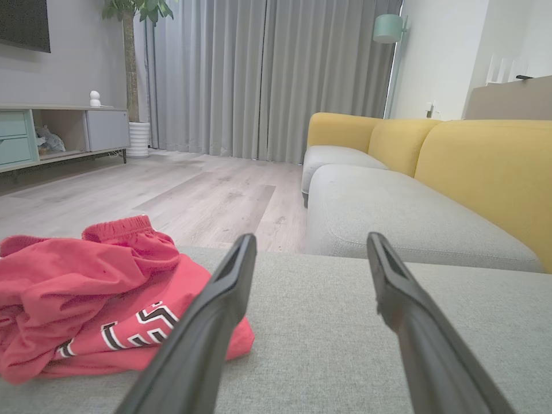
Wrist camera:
> Tell me whether the garment at (68,299) is closer to the camera than the TV cabinet at (11,137).
yep
> Figure out the depth difference between the spot at pixel (134,78) and the closer spot at pixel (226,178)
0.42 meters
> If I'm looking through this camera, how far away is the spot at pixel (388,115)?
3.29 meters
